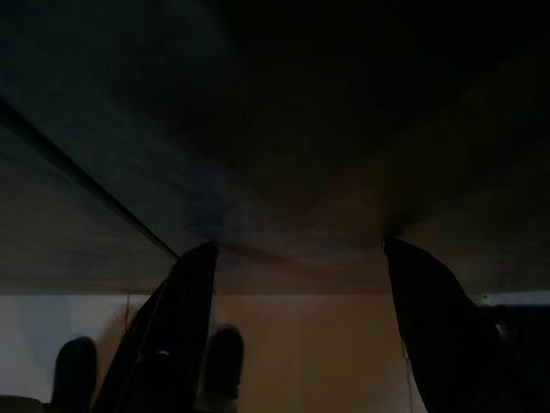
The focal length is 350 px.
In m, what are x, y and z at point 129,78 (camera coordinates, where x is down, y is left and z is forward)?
(-0.016, 0.019, 0.047)

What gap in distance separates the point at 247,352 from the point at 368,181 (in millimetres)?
621

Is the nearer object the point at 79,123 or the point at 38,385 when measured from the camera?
the point at 79,123

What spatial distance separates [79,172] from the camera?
0.241 ft

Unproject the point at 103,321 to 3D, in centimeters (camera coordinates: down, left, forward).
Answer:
(22.1, 30.2, 62.7)

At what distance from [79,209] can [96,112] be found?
0.045 m

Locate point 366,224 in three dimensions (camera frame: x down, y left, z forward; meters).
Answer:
(0.008, -0.029, 0.106)

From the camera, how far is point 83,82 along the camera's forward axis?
0.159 ft

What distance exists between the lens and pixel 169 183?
79 mm

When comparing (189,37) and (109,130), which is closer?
(189,37)

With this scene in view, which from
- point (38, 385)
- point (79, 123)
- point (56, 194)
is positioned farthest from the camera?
point (38, 385)

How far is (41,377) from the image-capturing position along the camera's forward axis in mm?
594

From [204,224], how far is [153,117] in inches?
2.06

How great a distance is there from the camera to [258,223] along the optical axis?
103 millimetres

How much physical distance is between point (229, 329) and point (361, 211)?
59.6cm

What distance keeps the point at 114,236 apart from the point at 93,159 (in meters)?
0.052

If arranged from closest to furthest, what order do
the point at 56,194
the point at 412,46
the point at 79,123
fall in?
the point at 412,46, the point at 79,123, the point at 56,194

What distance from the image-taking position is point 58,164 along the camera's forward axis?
0.074m

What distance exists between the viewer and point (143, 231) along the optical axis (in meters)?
0.110

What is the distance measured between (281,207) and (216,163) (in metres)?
0.026

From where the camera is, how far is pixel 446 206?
0.281 ft

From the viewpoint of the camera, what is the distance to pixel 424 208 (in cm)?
9.0

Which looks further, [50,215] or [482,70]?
[50,215]
